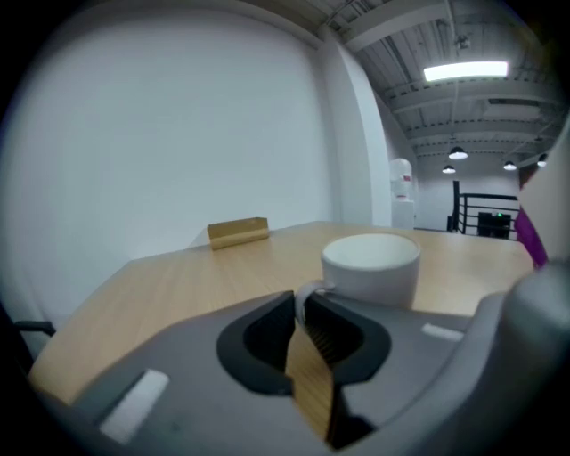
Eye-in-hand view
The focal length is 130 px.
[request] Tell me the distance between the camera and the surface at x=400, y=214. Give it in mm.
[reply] It's about 1147 mm away.
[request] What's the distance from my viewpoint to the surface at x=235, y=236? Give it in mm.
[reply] The camera is 433 mm from the surface at x=235, y=236.
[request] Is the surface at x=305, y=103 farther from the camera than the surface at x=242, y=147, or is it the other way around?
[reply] The surface at x=305, y=103, I'd say.
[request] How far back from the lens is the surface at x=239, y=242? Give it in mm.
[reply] Around 444 mm.
